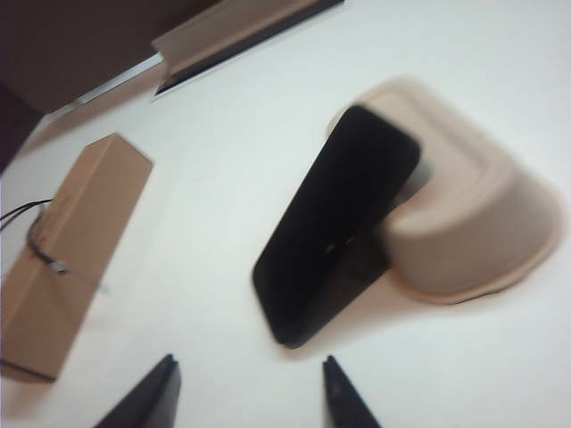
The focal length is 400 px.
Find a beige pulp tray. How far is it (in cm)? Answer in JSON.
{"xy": [475, 223], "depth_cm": 22.5}
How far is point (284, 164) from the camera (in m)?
0.413
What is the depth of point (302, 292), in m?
0.261
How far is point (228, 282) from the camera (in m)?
0.352
